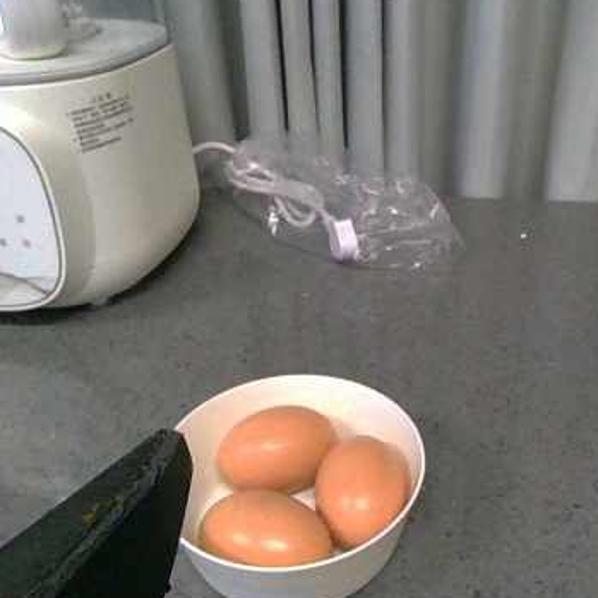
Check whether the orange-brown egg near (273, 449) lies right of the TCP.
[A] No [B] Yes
A
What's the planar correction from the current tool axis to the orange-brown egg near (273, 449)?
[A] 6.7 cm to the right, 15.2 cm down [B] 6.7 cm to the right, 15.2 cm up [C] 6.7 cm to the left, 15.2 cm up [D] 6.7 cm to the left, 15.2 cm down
D
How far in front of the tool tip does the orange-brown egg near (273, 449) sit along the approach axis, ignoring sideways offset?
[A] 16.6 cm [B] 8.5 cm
A
